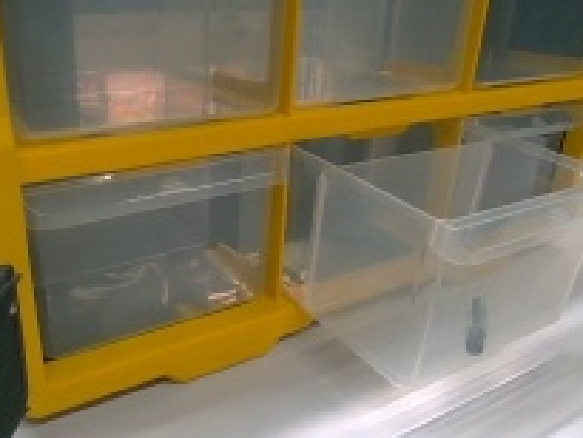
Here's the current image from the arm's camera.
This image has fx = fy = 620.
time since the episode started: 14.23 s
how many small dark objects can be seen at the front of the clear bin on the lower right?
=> one
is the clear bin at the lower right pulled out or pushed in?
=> pulled out
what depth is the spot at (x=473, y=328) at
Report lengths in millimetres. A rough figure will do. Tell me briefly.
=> 271 millimeters from the camera.
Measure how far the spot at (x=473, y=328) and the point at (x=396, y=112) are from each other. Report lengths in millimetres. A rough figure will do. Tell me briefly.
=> The distance is about 113 millimeters.
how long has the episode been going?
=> 14.23 s
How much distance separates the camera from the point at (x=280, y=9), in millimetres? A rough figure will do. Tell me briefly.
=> Estimated at 260 millimeters.
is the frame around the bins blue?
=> no, it's yellow
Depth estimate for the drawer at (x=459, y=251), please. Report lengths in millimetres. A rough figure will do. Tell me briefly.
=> I'd estimate 221 millimeters.
